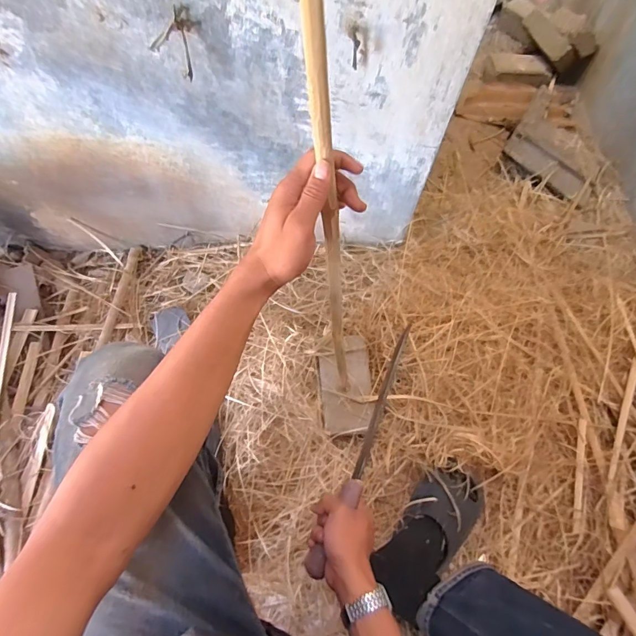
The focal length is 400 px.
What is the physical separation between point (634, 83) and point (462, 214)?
67.2cm

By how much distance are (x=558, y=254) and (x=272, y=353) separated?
803 millimetres

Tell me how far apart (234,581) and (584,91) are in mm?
1738

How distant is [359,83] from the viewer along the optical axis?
640 mm

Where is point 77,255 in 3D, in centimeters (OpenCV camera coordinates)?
(-65.6, -17.1, 108.2)

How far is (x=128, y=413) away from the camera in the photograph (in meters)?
0.322

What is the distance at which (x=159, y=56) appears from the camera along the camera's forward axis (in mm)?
601

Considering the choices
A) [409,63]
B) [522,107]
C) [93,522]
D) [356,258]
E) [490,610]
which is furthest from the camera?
[522,107]

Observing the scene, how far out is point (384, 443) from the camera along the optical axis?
81.7cm

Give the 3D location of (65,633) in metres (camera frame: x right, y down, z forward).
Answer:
(-0.165, 0.207, 0.259)

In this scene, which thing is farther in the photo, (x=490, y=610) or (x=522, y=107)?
(x=522, y=107)

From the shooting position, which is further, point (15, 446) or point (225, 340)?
point (15, 446)

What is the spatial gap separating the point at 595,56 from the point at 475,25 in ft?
3.714

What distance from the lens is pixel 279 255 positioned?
0.353m

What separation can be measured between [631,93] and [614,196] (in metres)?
0.318

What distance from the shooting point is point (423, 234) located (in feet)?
3.476

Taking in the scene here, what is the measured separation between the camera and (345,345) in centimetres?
87.6

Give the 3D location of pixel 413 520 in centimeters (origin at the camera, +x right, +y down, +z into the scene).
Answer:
(17.2, 36.5, 71.3)

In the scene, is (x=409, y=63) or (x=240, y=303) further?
(x=409, y=63)

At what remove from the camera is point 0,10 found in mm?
544

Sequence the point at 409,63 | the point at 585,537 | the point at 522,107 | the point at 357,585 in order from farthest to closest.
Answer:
the point at 522,107 → the point at 585,537 → the point at 409,63 → the point at 357,585

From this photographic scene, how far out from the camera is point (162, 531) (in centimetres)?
38.4

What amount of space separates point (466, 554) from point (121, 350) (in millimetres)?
721
